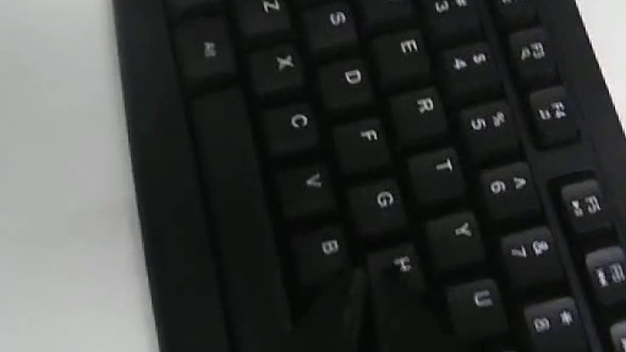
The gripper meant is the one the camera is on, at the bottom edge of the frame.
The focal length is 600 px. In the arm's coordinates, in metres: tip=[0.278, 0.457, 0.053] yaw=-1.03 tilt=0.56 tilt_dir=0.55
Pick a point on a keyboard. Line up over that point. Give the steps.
Keyboard: at (364, 84)
Spot straight below the gripper: (362, 330)
Gap right in the image ≈ -0.001 m
Gap up in the image ≈ 0.070 m
Image right, in the arm's axes = (cos(yaw), sin(yaw)) = (cos(-1.03), sin(-1.03)) = (0.515, -0.857)
Image up, in the arm's axes = (-sin(yaw), cos(yaw)) = (0.857, 0.515)
Move = gap right × image right + gap up × image up = -0.001 × (0.515, -0.857) + 0.070 × (0.857, 0.515) = (0.059, 0.037) m
Goal = tip + move = (0.278, 0.457) + (0.059, 0.037) = (0.337, 0.494) m
Distance to move = √(0.059² + 0.037²) = 0.070 m
Lined up before moving (within 0.02 m)? 0.070 ≥ 0.02, so no
